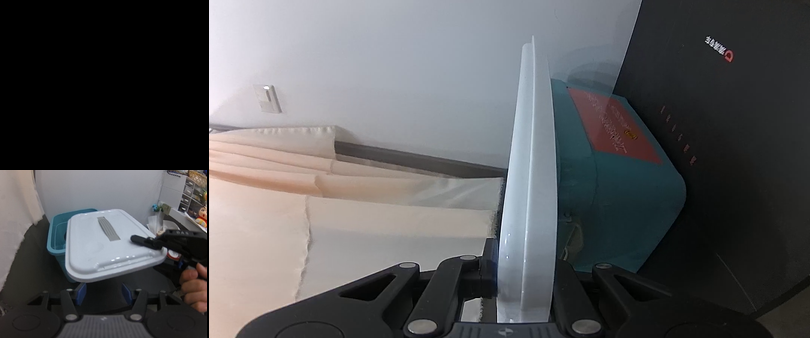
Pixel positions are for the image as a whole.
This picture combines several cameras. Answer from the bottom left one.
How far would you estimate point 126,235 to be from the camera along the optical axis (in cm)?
22.9

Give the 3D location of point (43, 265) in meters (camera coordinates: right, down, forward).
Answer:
(-0.171, 0.031, 0.276)

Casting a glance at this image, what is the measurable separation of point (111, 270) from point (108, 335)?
0.123 meters

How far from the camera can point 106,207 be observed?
510mm

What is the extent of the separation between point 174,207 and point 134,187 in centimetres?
21.4

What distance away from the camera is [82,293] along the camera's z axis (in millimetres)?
113

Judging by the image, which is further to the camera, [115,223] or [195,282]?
[115,223]

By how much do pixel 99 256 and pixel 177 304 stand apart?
0.139 metres

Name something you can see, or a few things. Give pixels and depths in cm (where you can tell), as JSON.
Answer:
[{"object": "white lid", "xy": [104, 244], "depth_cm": 20.8}, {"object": "cream curtain", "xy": [8, 221]}, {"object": "cartoon doll", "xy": [205, 216]}, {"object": "wicker basket", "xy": [198, 178]}, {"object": "teal storage box", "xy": [57, 237]}]

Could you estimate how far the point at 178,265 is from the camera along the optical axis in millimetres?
161

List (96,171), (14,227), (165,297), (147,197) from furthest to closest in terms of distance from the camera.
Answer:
(147,197) → (96,171) → (14,227) → (165,297)

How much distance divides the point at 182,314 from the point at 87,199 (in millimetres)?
529

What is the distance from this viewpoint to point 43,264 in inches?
11.09

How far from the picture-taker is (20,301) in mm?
131

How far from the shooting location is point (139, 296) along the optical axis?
85mm

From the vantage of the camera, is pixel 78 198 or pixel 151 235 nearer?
pixel 151 235

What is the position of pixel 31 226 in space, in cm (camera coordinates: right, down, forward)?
(-20.5, -8.1, 25.7)

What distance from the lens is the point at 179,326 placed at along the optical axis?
0.041m
